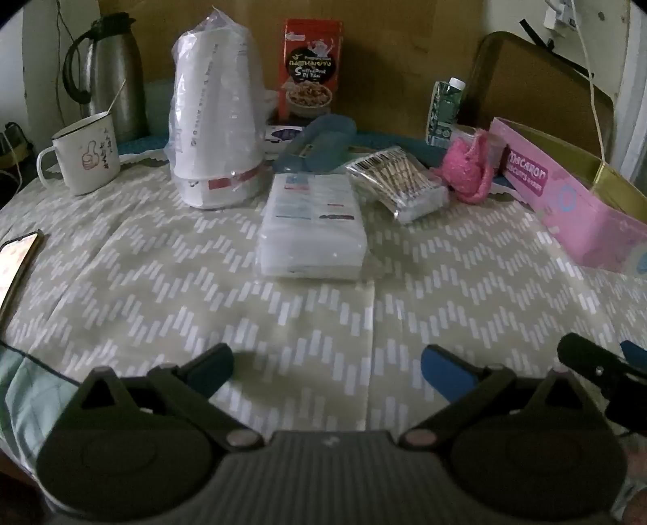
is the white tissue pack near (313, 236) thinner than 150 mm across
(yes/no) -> yes
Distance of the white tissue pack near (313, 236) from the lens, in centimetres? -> ~17.3 cm
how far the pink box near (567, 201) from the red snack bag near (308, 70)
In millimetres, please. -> ~365 mm
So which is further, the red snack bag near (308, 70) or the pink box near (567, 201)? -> the red snack bag
